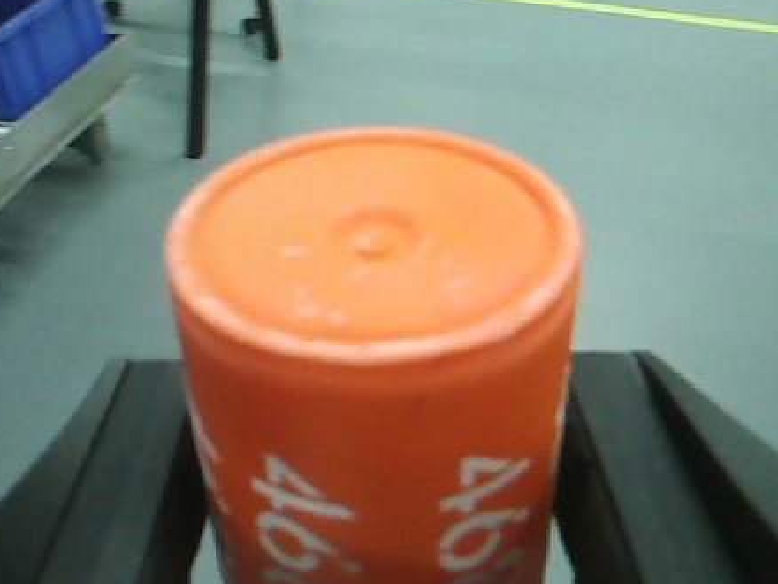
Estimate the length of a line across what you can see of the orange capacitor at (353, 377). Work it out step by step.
True span ≈ 3.9 cm
Edge pixels: (184, 377), (568, 377)
Span in pixels = 568 − 184 = 384 px
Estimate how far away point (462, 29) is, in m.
2.744
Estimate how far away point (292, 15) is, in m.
2.821
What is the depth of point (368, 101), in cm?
234.8
